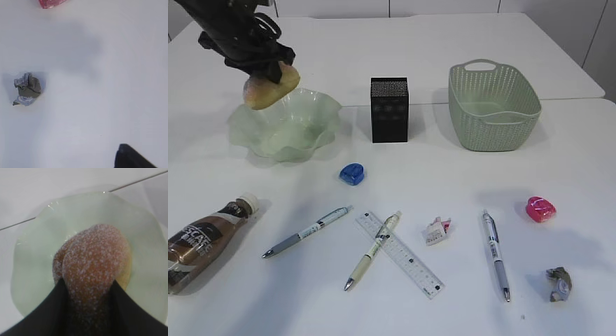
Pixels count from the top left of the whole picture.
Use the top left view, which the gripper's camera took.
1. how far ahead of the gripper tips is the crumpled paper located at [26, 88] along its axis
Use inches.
Still 6.8 inches.
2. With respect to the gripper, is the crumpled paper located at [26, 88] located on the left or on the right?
Looks like left.
